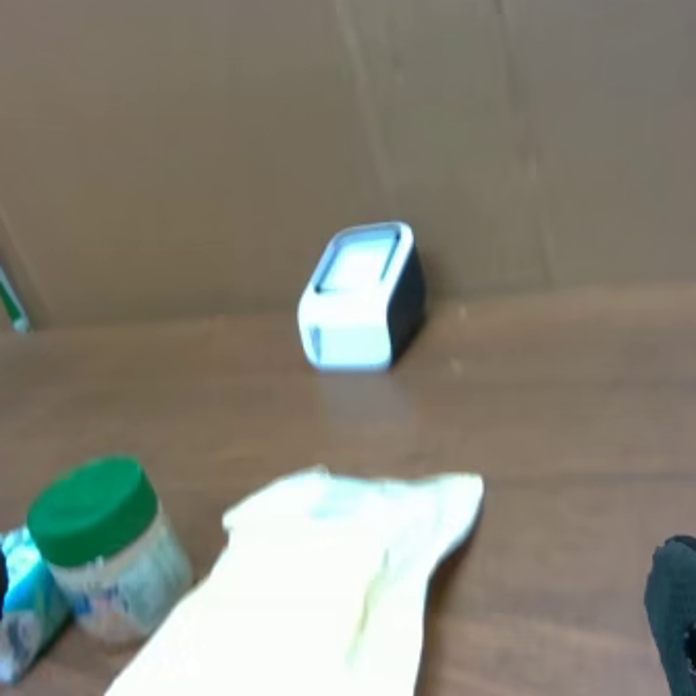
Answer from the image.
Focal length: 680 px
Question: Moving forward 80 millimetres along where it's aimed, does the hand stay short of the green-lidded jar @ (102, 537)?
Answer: yes

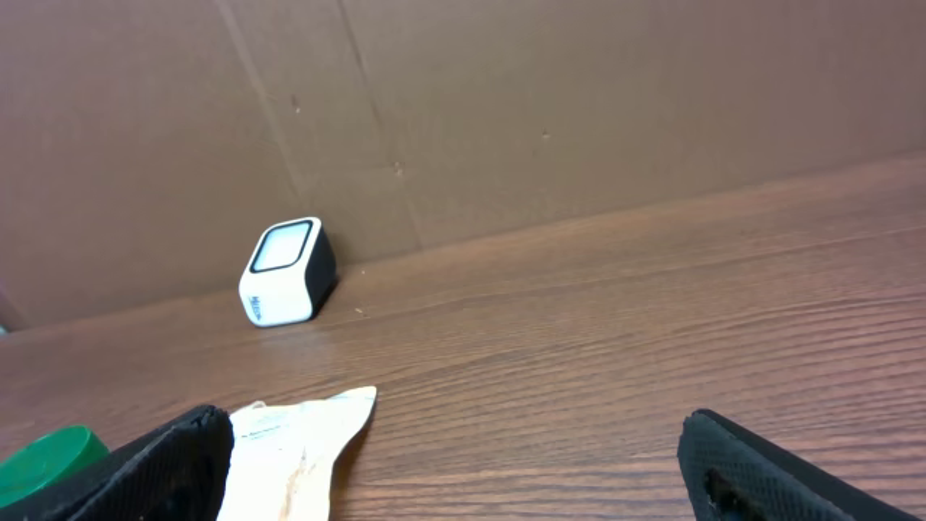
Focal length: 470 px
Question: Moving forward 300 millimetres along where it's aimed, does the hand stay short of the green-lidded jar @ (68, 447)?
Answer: no

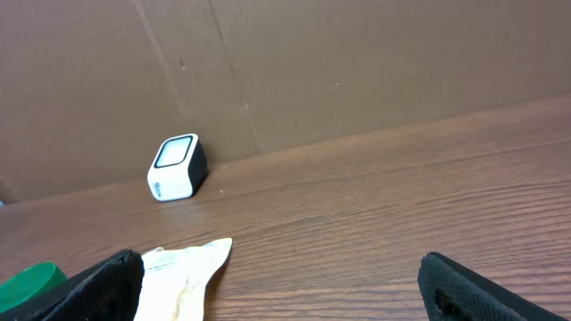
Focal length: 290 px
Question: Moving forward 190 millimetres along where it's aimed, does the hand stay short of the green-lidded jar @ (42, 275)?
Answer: no

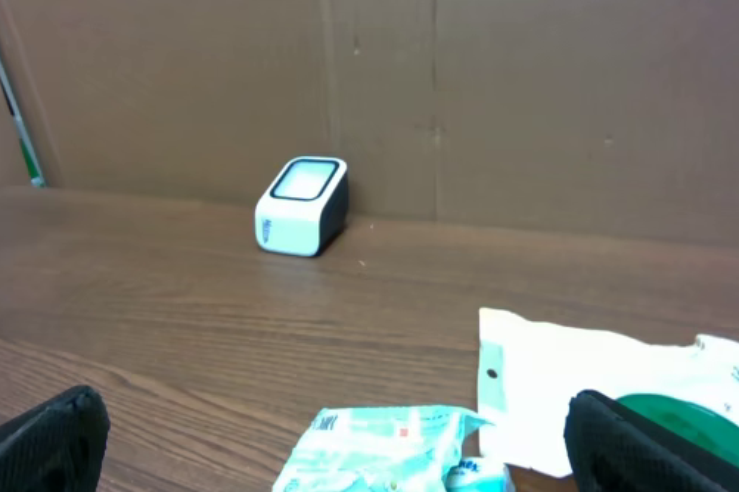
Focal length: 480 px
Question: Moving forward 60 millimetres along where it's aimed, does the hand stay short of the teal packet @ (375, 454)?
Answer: yes

